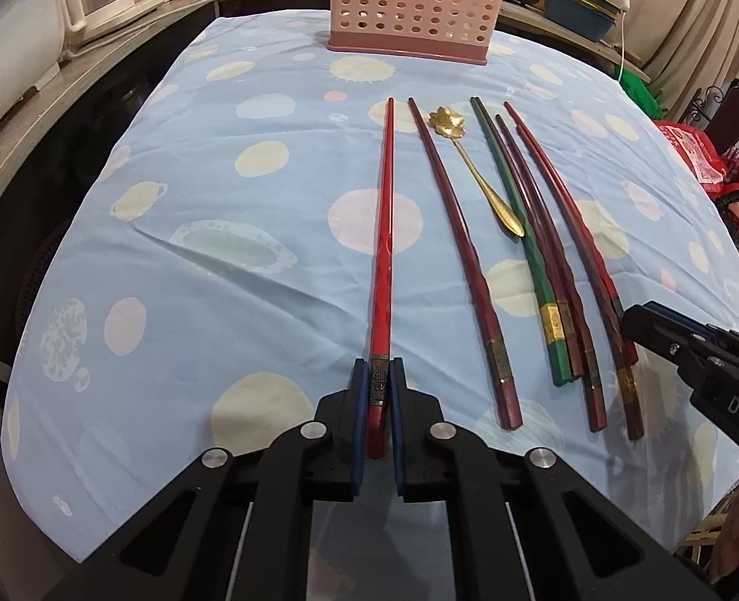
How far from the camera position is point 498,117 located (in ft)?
0.721

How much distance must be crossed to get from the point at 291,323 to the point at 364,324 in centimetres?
3.1

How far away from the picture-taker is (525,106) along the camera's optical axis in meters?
0.240

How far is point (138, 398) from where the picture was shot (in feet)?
0.373

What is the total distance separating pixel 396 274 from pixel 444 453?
9.4 cm

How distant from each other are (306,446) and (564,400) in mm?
119

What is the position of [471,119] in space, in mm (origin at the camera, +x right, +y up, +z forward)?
(80, 142, 217)

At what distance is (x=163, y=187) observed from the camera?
0.169 m

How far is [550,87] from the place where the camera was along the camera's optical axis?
0.904 feet

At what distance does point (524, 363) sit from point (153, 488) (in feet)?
0.565

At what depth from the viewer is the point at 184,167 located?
177 millimetres

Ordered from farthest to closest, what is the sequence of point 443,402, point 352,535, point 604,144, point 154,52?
1. point 154,52
2. point 604,144
3. point 443,402
4. point 352,535

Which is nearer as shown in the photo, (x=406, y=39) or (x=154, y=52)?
(x=406, y=39)

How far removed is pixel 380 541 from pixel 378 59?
0.373 meters

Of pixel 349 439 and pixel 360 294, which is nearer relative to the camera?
pixel 349 439

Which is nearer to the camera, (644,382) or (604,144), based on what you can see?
(644,382)

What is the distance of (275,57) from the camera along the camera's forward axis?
0.262 metres

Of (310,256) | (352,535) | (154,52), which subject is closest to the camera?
(352,535)

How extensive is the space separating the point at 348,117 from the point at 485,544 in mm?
242

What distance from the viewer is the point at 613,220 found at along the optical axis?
180 mm

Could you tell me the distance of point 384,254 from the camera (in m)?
0.153

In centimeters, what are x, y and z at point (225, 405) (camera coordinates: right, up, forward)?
(-5.8, -4.3, 11.8)

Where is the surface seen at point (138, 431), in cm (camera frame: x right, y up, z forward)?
(-10.1, -5.9, 10.7)
